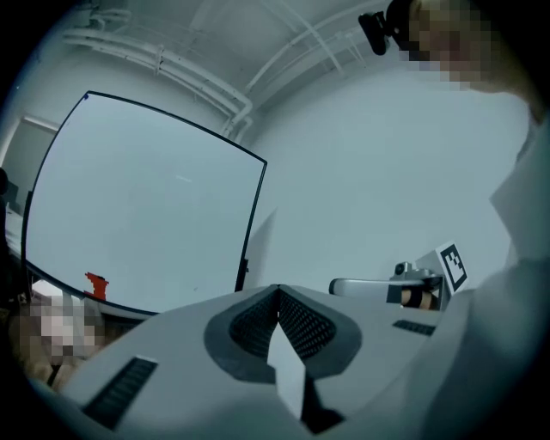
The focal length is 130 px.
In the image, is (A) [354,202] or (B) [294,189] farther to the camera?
(B) [294,189]

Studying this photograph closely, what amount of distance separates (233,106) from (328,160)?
1522mm

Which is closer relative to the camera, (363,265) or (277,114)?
(363,265)

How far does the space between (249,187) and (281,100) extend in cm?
200.6

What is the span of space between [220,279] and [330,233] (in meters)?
0.618

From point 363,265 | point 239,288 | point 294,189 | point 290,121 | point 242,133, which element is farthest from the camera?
point 242,133

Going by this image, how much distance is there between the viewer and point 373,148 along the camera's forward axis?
1.898 ft

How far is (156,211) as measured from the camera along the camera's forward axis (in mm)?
432

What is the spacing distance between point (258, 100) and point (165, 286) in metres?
2.523

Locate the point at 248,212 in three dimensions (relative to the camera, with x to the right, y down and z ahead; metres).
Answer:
(-0.145, -0.036, 0.689)

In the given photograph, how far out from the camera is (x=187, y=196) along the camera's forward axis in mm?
511

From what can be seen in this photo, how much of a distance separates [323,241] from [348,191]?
0.310m

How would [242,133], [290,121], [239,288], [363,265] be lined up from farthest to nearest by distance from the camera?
[242,133] → [290,121] → [239,288] → [363,265]

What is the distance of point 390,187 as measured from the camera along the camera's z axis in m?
0.488

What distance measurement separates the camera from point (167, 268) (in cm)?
44.7

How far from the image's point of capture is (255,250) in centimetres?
105.2

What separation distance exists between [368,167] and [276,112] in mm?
1732

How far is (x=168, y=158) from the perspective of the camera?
450mm

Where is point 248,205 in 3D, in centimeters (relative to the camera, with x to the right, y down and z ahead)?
(-14.5, -7.3, 69.0)

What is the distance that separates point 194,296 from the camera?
506 millimetres

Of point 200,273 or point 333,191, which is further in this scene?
point 333,191

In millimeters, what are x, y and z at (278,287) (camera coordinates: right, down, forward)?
(3, 56, 99)

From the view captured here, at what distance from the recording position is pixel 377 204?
51.9cm
